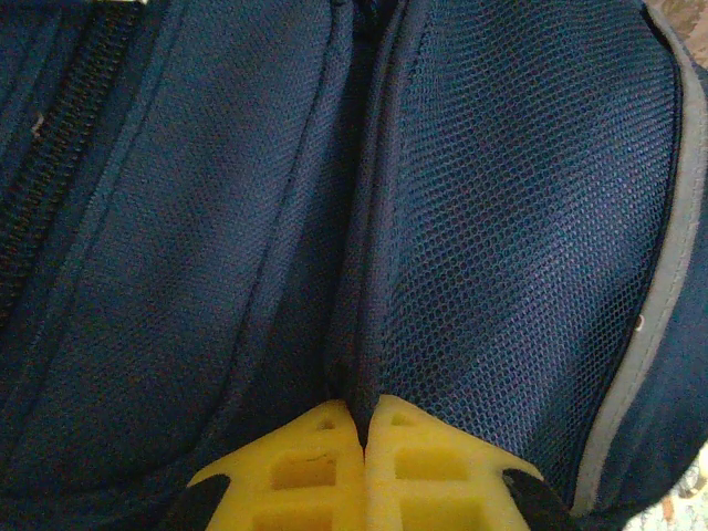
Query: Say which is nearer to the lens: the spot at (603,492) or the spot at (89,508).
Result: The spot at (89,508)
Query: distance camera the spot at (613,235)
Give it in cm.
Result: About 11.1 cm
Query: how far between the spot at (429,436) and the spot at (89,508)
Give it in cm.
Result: About 6.4 cm
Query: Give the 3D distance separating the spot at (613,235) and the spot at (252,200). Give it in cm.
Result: About 9.1 cm
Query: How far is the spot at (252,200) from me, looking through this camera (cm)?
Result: About 8.9 cm
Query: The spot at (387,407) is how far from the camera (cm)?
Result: About 8.3 cm
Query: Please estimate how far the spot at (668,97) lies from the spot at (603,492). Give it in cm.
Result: About 10.8 cm
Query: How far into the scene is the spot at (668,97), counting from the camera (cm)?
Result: About 11.3 cm
